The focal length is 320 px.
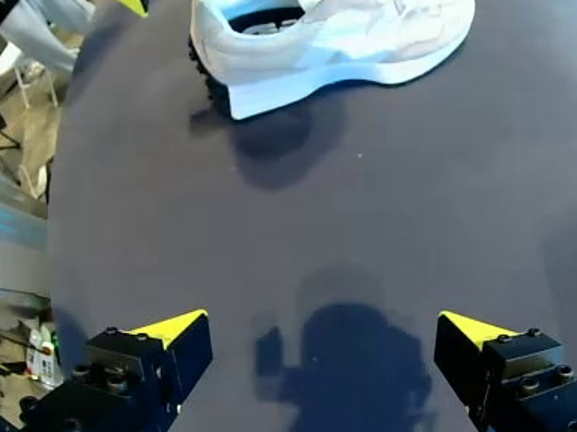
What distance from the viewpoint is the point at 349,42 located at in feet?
0.727

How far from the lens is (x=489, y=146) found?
0.799 ft

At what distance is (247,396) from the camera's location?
8.91 inches

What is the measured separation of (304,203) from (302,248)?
0.122 ft

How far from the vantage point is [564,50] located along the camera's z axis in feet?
0.831

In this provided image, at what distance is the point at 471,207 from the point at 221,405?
26.9 centimetres

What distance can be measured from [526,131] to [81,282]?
18.92 inches

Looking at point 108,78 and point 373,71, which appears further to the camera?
point 108,78

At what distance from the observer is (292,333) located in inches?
9.22

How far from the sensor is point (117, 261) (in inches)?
10.82

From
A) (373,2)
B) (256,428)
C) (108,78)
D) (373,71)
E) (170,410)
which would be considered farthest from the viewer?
(108,78)

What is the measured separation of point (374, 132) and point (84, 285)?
0.325 metres

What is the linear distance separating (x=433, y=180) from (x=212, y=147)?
20.1cm

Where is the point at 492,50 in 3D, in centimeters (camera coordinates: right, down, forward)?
(22.7, -19.0, 26.8)

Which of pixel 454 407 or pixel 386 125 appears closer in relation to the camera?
pixel 454 407

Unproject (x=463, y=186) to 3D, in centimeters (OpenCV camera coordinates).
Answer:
(14.8, -2.4, 23.9)

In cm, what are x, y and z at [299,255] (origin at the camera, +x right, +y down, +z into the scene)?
(0.9, 3.1, 24.9)

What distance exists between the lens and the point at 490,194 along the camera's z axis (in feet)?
0.765

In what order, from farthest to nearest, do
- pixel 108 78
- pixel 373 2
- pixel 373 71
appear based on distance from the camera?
pixel 108 78 → pixel 373 71 → pixel 373 2

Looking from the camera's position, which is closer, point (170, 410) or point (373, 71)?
point (170, 410)

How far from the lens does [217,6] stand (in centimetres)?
21.2

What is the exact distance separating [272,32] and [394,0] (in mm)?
115

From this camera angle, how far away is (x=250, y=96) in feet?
0.874
